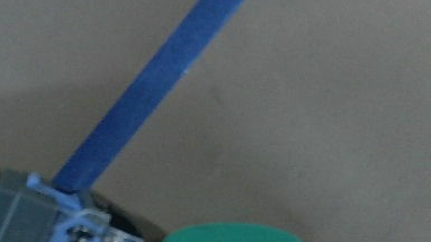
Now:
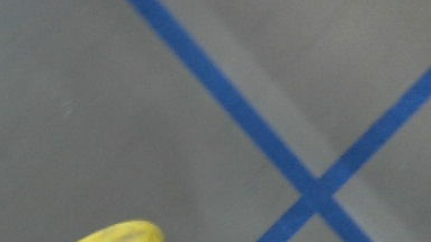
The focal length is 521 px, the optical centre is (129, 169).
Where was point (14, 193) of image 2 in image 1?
out of view
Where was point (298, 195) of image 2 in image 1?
out of view
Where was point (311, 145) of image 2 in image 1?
out of view
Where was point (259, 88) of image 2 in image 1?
out of view
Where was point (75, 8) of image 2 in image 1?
out of view
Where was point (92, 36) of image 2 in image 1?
out of view
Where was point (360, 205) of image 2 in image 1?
out of view
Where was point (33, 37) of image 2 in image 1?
out of view
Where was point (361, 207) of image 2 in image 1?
out of view
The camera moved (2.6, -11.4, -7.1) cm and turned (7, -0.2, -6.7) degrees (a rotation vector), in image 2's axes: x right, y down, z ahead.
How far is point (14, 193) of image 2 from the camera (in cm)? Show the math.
In image 1: out of view, so can't triangulate
Estimated depth ≈ 21.4 cm
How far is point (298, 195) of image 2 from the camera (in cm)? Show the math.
In image 1: out of view, so can't triangulate
Estimated depth ≈ 22.6 cm
